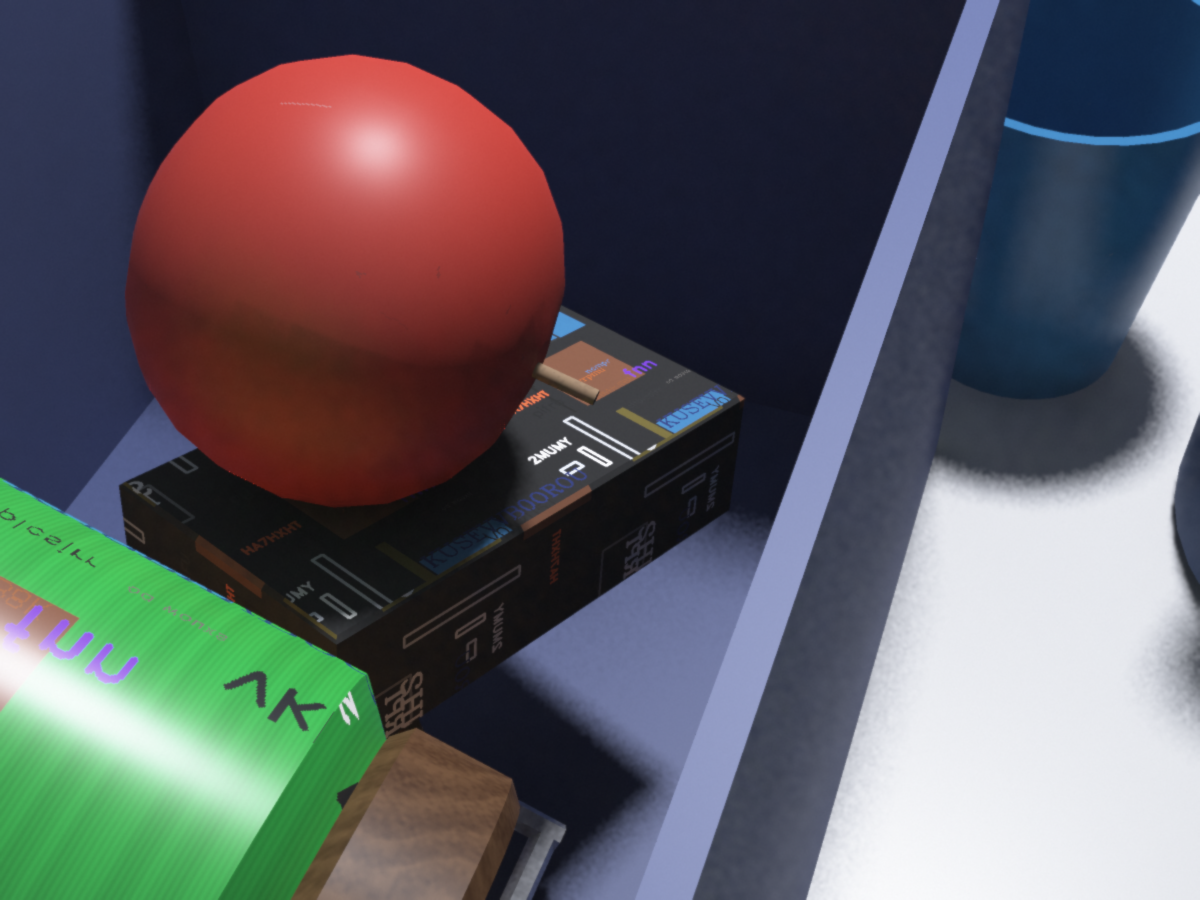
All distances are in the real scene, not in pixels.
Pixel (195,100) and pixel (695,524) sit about 188 millimetres from each other.
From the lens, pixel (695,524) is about 292 millimetres away.
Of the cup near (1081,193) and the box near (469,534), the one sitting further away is the cup.
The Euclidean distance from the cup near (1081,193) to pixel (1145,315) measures 95 millimetres.
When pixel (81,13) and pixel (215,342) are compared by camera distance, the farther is pixel (81,13).
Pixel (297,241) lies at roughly 207 millimetres from the camera.
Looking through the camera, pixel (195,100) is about 396 millimetres away.
